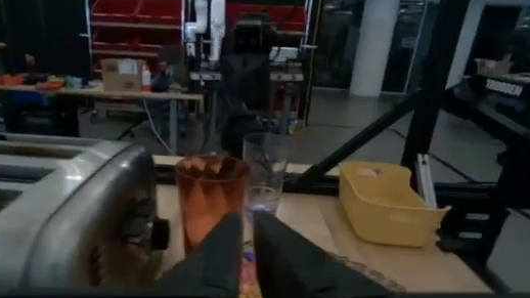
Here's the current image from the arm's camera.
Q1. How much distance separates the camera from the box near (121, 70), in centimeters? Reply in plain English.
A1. The depth of the box near (121, 70) is 287.6 centimeters.

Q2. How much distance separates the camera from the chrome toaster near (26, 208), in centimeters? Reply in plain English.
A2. The depth of the chrome toaster near (26, 208) is 24.5 centimeters.

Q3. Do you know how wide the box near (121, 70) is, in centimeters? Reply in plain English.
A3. The box near (121, 70) measures 33.4 centimeters across.

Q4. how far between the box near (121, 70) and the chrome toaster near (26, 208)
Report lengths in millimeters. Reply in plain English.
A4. From the box near (121, 70) to the chrome toaster near (26, 208) it is 2878 millimeters.

